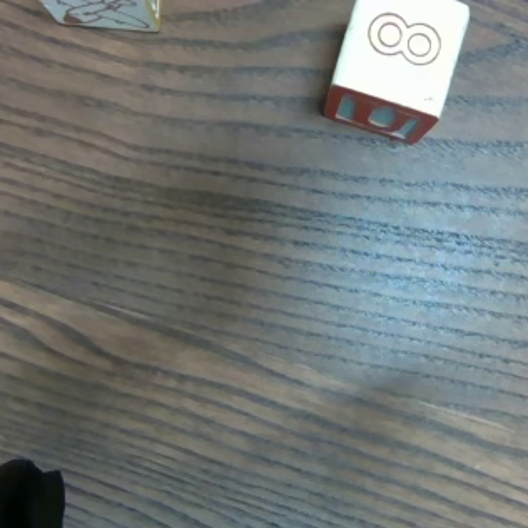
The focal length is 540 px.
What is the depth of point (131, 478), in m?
0.171
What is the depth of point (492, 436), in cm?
17.6
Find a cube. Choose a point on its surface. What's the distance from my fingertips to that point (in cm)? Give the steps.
Where the fingertips would meet: pixel (305, 494), depth ≈ 9.5 cm
Cube: pixel (403, 39), depth ≈ 13.9 cm
Ahead = object depth − fingertip depth = 13.9 − 9.5 = 4.4 cm
Right of the fingertips ≈ 2.5 cm
Down from the fingertips ≈ -10.1 cm
Total distance = √(ahead² + right² + down²) = √(4.4² + 2.5² + (-10.1)²) = 11.3 cm
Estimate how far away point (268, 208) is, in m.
0.170
